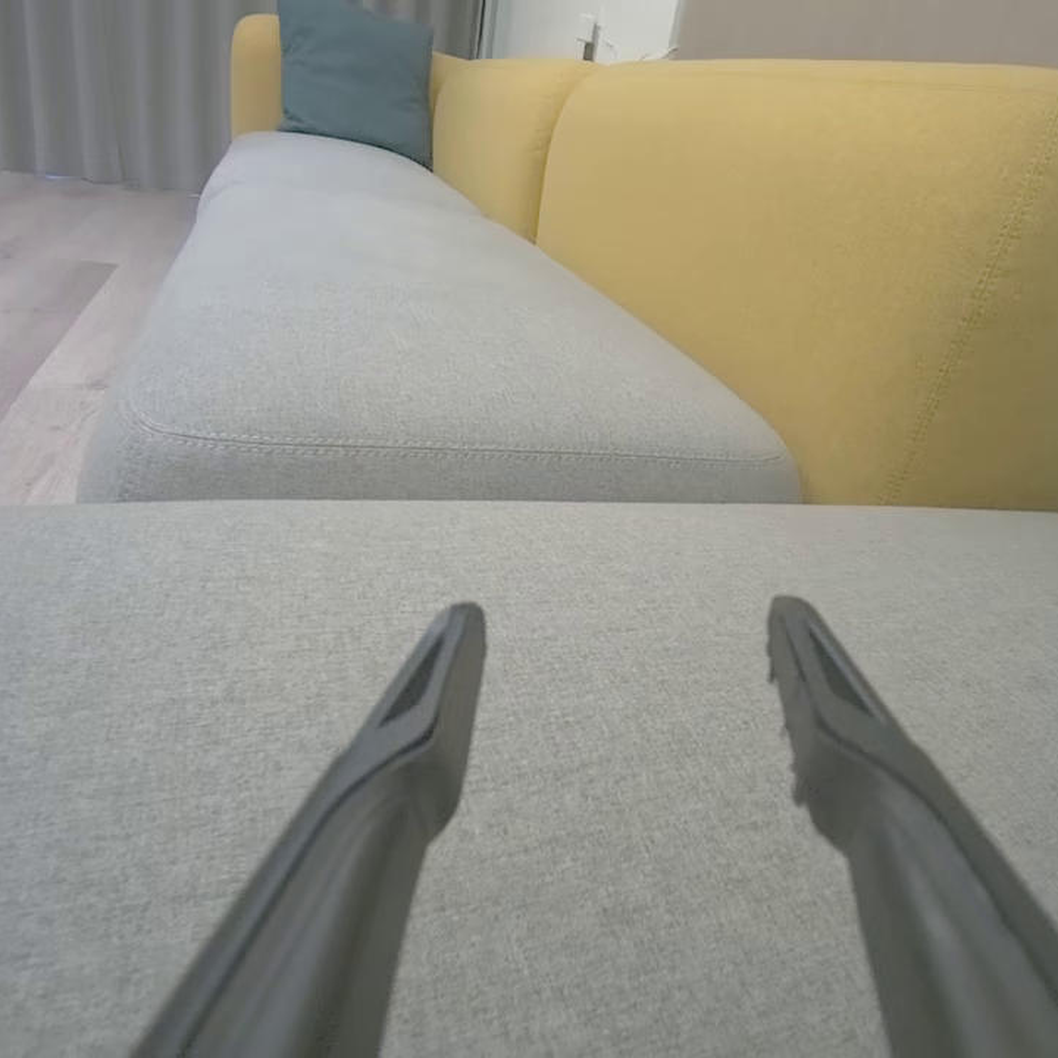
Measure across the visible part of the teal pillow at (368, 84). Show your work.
Real size ~ 45.3 cm
Edge pixels: (281, 84), (429, 84)
Size in pixels = 429 - 281 = 148 px
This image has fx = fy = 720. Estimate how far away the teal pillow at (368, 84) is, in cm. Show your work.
Depth = focal length * real size / size in pixels = 720 * 45.3 / 148 = 220.4 cm
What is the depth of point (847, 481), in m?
0.678
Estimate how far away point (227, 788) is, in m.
0.181
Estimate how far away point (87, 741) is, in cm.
18.5
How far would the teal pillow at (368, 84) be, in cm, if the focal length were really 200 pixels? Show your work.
Depth = focal length * real size / size in pixels = 200 * 45.3 / 148 = 61.2 cm
